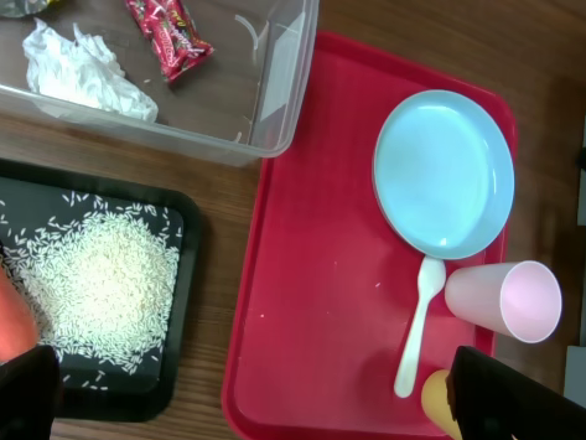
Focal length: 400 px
### Alignment to the red wrapper, two components please: lateral and vertical. In m, please. No need to be exact. Answer in a sentence.
The alignment correction needed for the red wrapper in the gripper frame is 0.08 m left and 0.08 m up.

### Are my fingertips within 0.75 m of the white spoon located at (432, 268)? Return a boolean.
true

### Sideways move to line up with the pale blue bowl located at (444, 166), please. In m, please. No need to be exact. Answer in a sentence.
Taken left-right from the claw, the pale blue bowl is located 0.21 m right.

### Distance from the jaw tips to the red wrapper along the approach axis? In m, please. No need to be exact. Answer in a sentence.
The approach-axis offset between the TCP and the red wrapper is 0.32 m.

